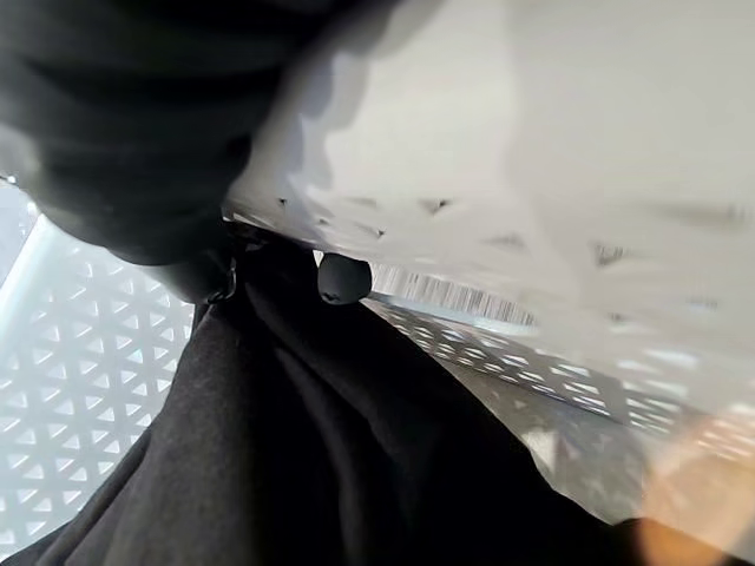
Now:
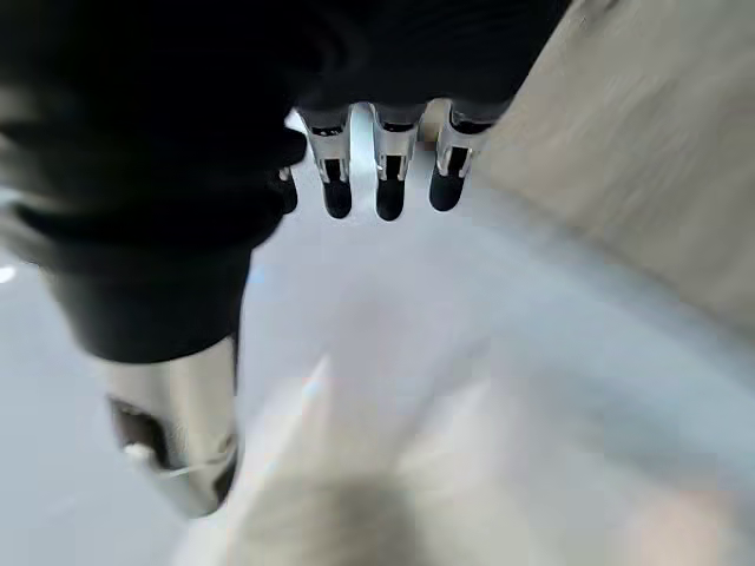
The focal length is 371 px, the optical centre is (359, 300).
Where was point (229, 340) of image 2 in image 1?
on the gripper
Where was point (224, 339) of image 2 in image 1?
on the gripper
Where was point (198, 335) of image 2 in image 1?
on the gripper
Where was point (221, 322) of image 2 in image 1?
on the gripper
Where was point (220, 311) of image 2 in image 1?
on the gripper
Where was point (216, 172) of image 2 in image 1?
on the gripper
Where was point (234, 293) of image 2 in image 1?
on the gripper
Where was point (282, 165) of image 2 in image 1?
on the gripper
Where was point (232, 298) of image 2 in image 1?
on the gripper
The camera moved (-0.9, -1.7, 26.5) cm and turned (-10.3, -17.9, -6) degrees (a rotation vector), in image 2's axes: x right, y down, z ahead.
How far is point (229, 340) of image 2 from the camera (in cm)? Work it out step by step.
In image 1: it moves with the camera, so can't triangulate
Depth by eye ≈ 7.0 cm
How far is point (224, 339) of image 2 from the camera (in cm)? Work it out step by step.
In image 1: it moves with the camera, so can't triangulate
Depth by eye ≈ 6.9 cm
